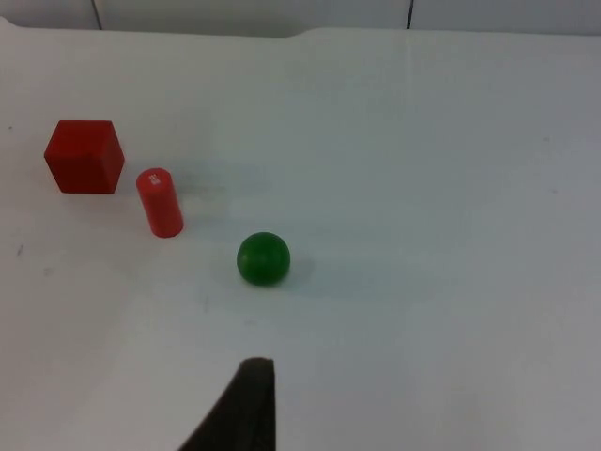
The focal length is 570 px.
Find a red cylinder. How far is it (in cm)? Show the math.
Pixel: (155, 183)
Opposite edges: (144, 208), (176, 197)
Size in the image = √((176 − 144)² + (208 − 197)²) = 34 px
True size ≈ 2.7 cm
Depth = focal length × true size ÷ size in the image = 570 × 2.7 ÷ 34 = 45.3 cm
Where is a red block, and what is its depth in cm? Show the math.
Pixel: (84, 157)
Opposite edges: (44, 156), (123, 156)
Size in the image = 123 − 44 = 79 px
True size ≈ 7.4 cm
Depth = focal length × true size ÷ size in the image = 570 × 7.4 ÷ 79 = 53.4 cm
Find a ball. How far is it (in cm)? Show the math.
Pixel: (264, 254)
Opposite edges: (263, 232), (263, 285)
Size in the image = 285 − 232 = 53 px
True size ≈ 4.3 cm
Depth = focal length × true size ÷ size in the image = 570 × 4.3 ÷ 53 = 46.2 cm
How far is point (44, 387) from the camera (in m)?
0.419
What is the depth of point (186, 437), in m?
0.394
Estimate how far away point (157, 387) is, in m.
0.418
